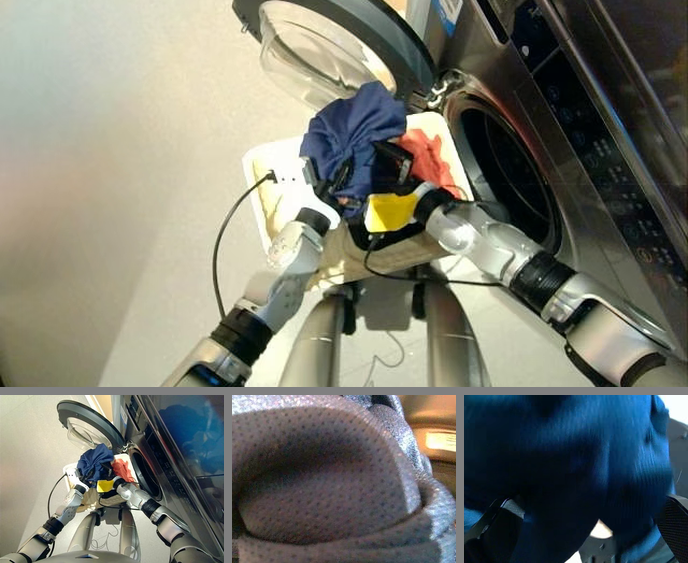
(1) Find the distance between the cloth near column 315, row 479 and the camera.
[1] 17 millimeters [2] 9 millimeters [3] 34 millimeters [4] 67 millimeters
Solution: 4
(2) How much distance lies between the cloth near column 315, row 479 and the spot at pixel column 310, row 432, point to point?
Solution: 15 millimeters
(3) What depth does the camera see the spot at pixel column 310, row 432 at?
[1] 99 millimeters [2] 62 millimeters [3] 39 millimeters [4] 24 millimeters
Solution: 2
